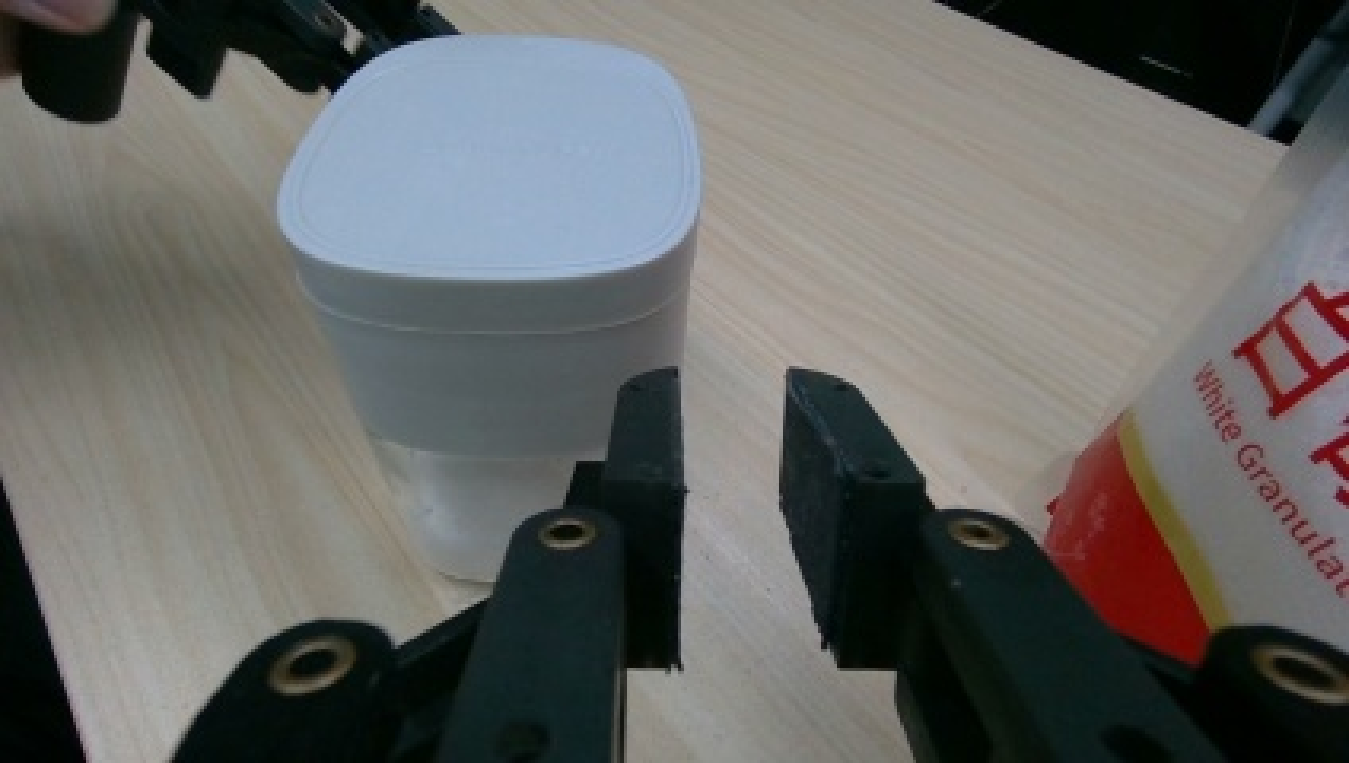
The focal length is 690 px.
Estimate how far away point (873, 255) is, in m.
0.304
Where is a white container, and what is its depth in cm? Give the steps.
Position in the image: (494, 182)
Edges: (338, 360), (698, 199)
Apparent size = sqrt((698 - 338)**2 + (360 - 199)**2) = 394 px
Real size ~ 7.0 cm
Distance from the camera = focal length * real size / apparent size = 690 * 7.0 / 394 = 12.3 cm
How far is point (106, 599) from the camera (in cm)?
18.3
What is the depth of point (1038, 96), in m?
0.426
